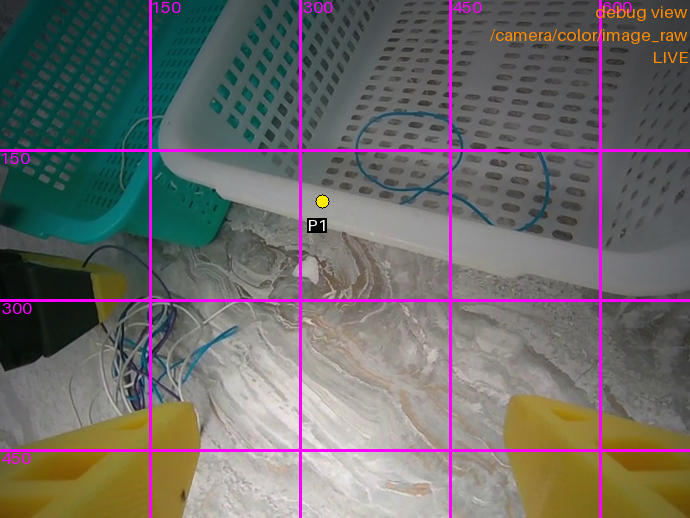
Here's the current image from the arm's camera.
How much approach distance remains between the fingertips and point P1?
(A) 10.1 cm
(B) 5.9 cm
(A) 10.1 cm
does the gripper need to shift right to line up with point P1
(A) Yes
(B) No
(B) No
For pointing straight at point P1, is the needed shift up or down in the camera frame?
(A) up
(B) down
(A) up
